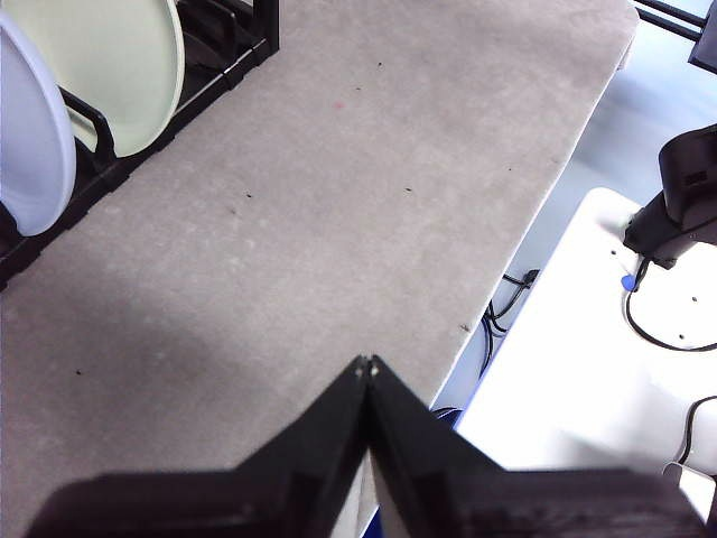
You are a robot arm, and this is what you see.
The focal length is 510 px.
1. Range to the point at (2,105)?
About 15.8 in from the camera.
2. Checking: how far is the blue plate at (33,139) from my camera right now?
The depth is 15.9 in.
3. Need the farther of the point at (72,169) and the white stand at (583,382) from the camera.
The white stand at (583,382), it's more distant.
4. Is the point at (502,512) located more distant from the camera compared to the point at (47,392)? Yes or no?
no
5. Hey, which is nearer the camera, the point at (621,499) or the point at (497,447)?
It looks like the point at (621,499) is nearer.
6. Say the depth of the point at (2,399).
Close to 15.4 in.
